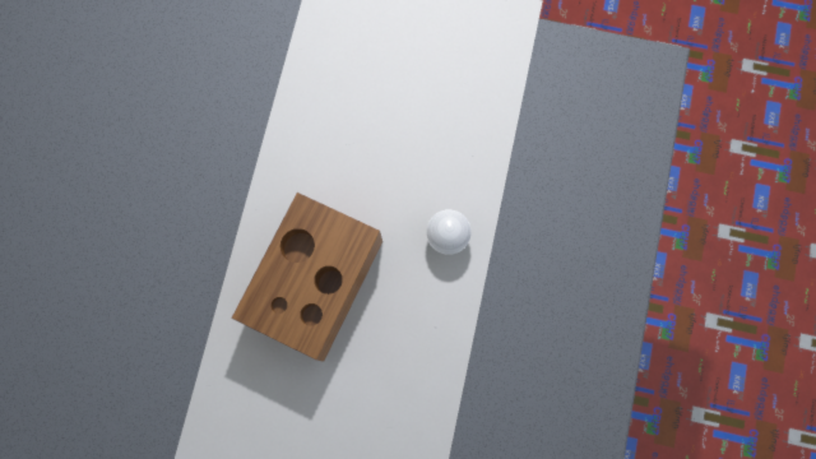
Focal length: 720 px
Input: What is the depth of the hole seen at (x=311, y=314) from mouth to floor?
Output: 1.5 cm
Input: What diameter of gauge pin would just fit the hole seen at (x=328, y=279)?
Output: 2.4 cm
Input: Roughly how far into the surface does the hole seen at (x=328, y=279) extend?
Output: 2.9 cm
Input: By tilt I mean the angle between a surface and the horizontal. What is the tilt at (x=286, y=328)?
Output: 0°
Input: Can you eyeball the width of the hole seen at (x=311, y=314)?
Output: 1.9 cm
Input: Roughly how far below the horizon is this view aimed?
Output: 78°
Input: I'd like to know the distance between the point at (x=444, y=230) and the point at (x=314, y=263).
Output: 11.5 cm
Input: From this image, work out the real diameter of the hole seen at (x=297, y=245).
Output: 2.9 cm
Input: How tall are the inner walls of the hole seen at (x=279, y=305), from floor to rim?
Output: 0.9 cm
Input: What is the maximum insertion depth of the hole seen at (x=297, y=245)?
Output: 2.0 cm
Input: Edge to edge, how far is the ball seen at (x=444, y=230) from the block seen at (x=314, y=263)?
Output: 4.0 cm
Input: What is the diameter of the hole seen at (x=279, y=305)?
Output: 1.4 cm
